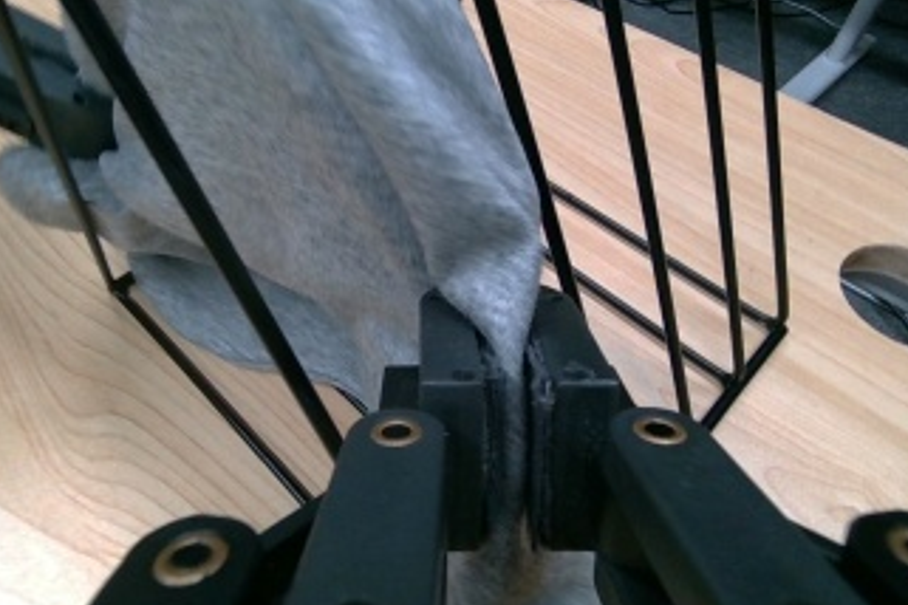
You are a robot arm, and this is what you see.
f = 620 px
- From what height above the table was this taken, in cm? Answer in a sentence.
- It's 18.9 cm up.
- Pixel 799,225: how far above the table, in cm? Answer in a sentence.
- It's 0.0 cm up.
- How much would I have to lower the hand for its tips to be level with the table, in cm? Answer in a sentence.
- I'd estimate 9.5 cm.
